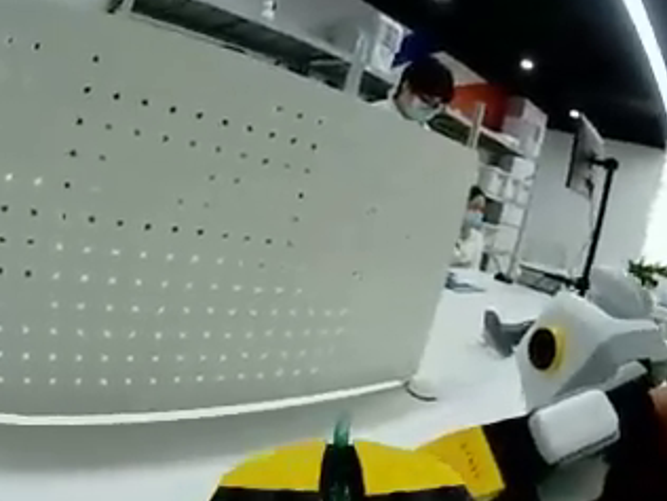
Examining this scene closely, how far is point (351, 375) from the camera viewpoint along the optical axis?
0.587 metres

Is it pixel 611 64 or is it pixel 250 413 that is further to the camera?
pixel 611 64

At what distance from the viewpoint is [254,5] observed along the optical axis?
275.3 cm

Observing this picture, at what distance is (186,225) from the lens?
387 mm

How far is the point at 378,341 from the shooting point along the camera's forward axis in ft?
1.977

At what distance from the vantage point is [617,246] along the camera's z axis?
488.0cm

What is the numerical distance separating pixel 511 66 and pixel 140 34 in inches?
197.00

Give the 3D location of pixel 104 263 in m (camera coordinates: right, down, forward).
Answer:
(-0.196, 0.012, 0.347)

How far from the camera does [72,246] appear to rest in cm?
32.5

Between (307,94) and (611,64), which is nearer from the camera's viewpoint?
(307,94)

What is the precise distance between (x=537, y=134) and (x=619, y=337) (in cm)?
542.7

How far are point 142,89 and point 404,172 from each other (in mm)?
327

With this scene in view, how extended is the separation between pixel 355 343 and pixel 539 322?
37.0 cm

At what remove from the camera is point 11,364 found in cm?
31.0

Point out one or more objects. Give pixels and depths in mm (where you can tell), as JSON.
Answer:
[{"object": "perforated plate", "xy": [150, 235], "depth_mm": 367}, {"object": "green hook", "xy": [336, 493]}]

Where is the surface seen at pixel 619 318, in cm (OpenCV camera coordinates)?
(15.1, 3.7, 20.0)

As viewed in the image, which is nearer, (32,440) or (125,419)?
(32,440)

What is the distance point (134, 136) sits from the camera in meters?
0.334
